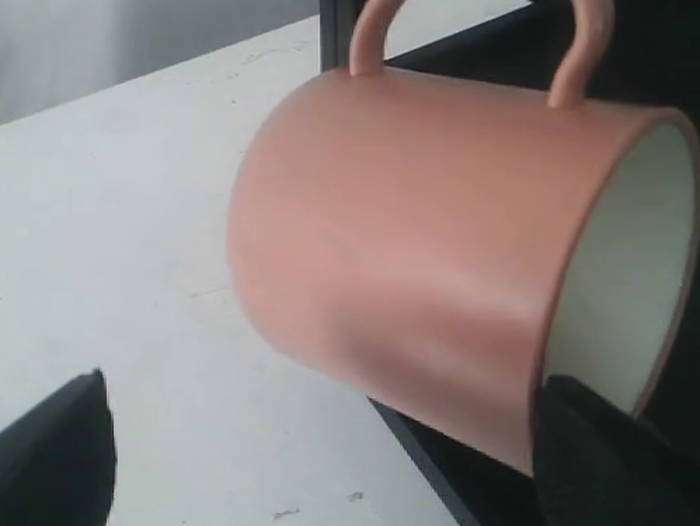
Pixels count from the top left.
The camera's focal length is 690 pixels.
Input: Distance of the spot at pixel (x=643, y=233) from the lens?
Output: It's 17.8 centimeters away.
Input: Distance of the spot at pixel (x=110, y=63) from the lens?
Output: It's 68.0 centimeters away.
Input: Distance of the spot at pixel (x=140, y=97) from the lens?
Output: It's 59.4 centimeters away.
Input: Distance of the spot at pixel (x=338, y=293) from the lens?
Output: It's 15.1 centimeters away.
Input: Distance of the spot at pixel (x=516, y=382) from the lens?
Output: It's 13.5 centimeters away.
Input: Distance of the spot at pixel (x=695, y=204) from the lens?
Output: It's 17.0 centimeters away.
